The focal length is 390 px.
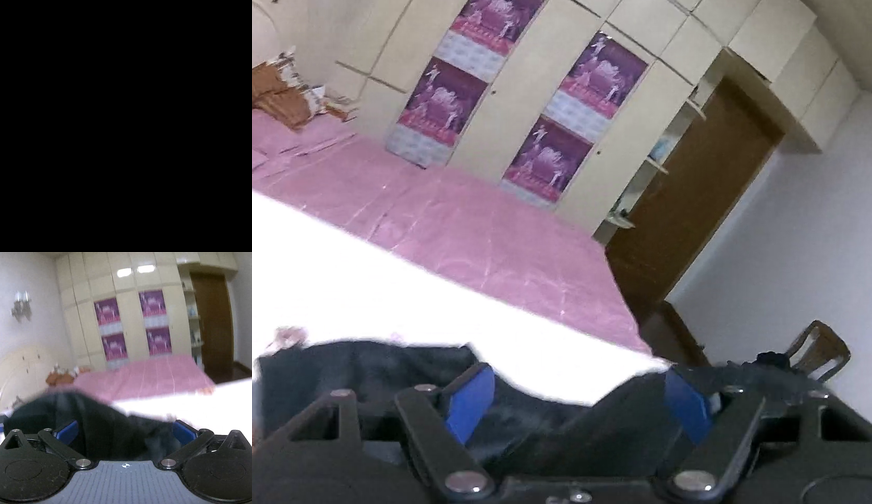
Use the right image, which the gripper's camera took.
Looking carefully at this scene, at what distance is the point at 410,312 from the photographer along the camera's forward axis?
0.432 meters

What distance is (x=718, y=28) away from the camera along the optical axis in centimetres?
207.1

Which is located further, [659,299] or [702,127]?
[659,299]

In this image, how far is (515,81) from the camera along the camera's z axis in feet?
6.917

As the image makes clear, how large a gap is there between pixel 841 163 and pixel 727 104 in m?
1.043

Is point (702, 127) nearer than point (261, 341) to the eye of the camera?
No

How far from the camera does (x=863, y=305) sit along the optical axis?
6.441ft

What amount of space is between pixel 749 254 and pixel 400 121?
2.823m

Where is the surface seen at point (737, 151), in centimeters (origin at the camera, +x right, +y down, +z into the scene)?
(148.5, -87.9, 302.2)

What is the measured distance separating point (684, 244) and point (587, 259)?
1.848 m

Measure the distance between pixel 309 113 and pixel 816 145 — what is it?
3413 millimetres

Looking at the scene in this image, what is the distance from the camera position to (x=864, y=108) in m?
2.321

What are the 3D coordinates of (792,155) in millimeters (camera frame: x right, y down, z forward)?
(2008, -886, 2933)

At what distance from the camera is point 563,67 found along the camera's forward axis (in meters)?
2.114

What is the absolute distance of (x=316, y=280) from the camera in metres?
0.372

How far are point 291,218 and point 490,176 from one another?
197.4 cm

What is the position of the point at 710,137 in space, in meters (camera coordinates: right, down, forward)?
(1.194, -0.948, 2.924)

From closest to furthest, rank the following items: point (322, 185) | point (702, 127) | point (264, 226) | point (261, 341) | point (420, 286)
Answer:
point (261, 341)
point (264, 226)
point (420, 286)
point (322, 185)
point (702, 127)

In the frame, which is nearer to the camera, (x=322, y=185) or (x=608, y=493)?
(x=608, y=493)

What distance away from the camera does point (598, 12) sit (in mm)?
1973

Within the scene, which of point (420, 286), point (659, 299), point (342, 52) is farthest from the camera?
point (659, 299)

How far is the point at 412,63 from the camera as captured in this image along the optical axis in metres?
1.936

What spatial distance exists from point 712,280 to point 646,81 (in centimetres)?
190.4
